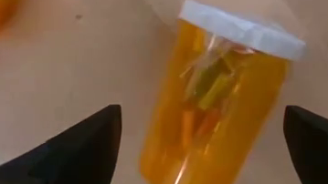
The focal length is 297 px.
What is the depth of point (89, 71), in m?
0.129
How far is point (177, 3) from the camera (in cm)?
12.7
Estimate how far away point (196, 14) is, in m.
0.097
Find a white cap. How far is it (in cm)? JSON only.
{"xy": [241, 29], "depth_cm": 8.9}
